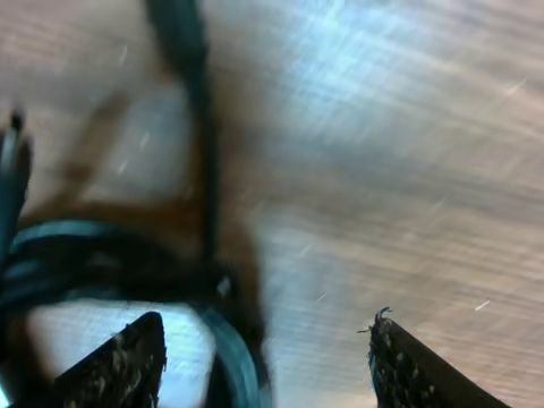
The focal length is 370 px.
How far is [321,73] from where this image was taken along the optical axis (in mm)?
106

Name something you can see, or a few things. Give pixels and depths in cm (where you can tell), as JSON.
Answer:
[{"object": "cables", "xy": [44, 255]}, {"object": "plug", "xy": [5, 159], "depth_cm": 10.2}]

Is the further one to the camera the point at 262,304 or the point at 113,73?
the point at 262,304

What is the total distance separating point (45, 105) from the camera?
0.102m

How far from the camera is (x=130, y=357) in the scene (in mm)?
73

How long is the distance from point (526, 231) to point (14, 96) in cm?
16.6

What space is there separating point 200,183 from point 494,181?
0.096 meters

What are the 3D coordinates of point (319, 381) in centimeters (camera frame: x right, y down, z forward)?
(1.7, 6.6, 13.6)

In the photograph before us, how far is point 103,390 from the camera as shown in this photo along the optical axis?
0.063 m

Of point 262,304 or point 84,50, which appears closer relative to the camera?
point 84,50

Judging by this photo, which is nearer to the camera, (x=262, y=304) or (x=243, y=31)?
(x=243, y=31)

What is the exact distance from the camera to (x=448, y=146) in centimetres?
11.6

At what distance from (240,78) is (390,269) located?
7.9cm

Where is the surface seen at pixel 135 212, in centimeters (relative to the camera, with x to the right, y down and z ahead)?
(-4.2, 0.3, 11.3)

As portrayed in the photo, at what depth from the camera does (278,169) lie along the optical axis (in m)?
0.113

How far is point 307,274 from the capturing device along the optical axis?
124mm

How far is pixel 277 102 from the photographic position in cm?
10.7

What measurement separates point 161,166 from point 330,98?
0.054m
